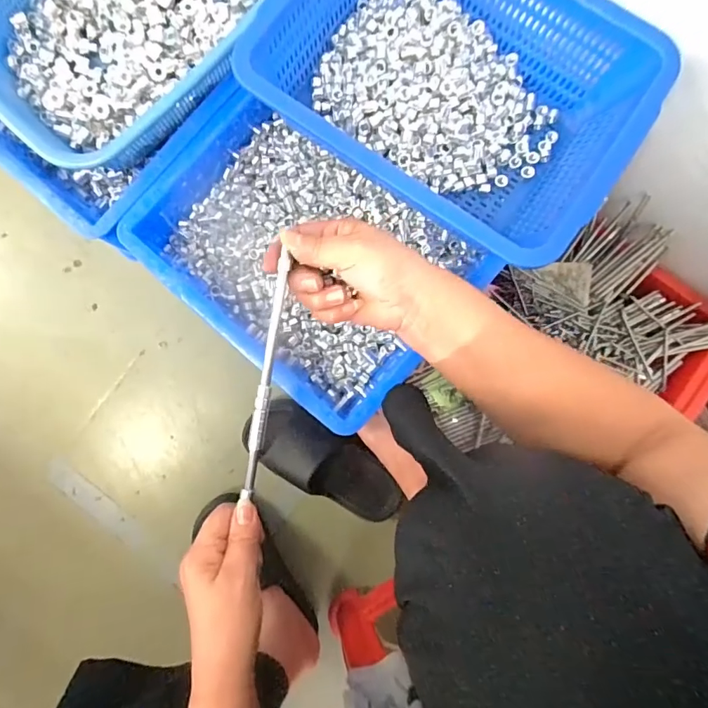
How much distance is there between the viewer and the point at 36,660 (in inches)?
27.69

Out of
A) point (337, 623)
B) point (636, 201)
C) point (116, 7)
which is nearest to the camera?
point (116, 7)

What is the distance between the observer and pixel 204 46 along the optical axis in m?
0.440

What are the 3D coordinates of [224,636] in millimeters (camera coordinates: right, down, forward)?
(-91, 194, 323)

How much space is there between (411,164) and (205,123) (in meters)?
0.209

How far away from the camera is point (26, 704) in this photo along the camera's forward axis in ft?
2.289

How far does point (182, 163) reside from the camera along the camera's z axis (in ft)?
1.422

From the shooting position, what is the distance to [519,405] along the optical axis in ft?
1.144

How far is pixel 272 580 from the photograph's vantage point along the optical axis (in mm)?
713

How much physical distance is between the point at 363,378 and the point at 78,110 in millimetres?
399

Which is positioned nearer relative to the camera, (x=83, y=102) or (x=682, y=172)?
(x=83, y=102)

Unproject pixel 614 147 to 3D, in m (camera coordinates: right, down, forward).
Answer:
(0.204, -0.164, 0.374)

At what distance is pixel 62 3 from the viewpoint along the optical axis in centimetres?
43.1

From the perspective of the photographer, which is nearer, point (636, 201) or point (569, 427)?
point (569, 427)

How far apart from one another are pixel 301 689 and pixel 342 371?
569mm

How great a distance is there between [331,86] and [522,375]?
1.054 ft

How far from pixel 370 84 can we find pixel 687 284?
512 mm

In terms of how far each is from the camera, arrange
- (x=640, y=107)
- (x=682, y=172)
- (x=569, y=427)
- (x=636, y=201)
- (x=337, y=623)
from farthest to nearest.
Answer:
(x=337, y=623)
(x=636, y=201)
(x=682, y=172)
(x=640, y=107)
(x=569, y=427)

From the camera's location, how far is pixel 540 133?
0.463 meters

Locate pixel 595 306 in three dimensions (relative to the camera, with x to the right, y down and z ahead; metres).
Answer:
(0.309, -0.064, 0.626)

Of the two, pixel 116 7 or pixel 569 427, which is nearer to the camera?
pixel 569 427

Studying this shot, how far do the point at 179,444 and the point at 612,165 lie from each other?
672 mm

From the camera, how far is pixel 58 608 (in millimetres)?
710
